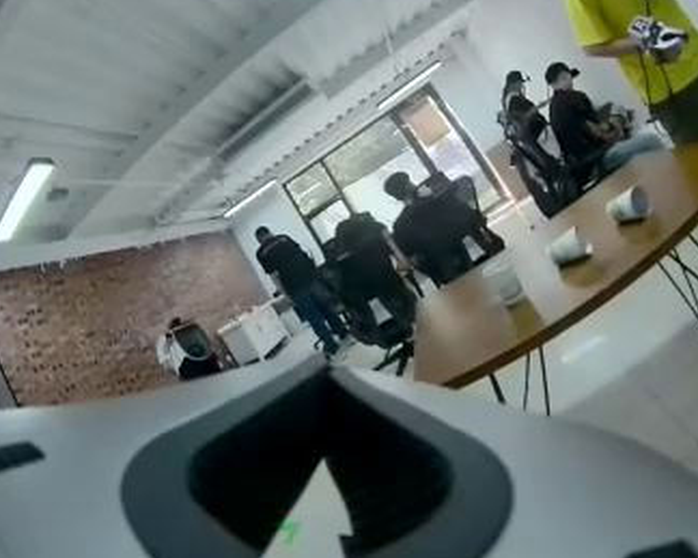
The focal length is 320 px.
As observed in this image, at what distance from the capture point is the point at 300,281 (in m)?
3.136

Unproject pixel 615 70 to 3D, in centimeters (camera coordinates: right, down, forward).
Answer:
(241.9, -164.2, 201.3)

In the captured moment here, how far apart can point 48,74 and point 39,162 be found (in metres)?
0.609

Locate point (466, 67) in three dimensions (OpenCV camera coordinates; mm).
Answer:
(1797, -2967, 3911)

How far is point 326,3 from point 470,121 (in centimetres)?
297.2

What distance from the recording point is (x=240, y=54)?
2094 mm

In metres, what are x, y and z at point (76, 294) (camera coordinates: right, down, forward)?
(-3.041, 0.350, 3.054)

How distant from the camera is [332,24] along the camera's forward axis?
2554mm

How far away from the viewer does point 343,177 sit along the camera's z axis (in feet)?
14.413

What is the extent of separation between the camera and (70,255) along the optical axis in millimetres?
3099

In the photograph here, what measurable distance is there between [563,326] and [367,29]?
12.353 feet

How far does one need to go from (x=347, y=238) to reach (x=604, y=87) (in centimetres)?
288.1

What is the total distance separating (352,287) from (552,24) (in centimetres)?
319.8

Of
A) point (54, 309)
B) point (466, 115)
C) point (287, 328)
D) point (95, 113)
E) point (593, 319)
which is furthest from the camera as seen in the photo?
point (287, 328)

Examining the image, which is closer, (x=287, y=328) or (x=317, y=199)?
(x=317, y=199)

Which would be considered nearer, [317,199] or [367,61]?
[367,61]

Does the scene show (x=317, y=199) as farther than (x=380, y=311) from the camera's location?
Yes

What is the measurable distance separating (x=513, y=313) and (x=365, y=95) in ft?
13.875

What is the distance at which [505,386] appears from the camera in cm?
162.4

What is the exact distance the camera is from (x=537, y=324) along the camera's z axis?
0.594m

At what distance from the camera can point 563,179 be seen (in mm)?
1818

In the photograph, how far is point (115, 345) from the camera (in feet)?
10.835

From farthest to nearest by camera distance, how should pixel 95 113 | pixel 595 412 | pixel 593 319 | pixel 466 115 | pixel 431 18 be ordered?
pixel 466 115
pixel 431 18
pixel 95 113
pixel 593 319
pixel 595 412
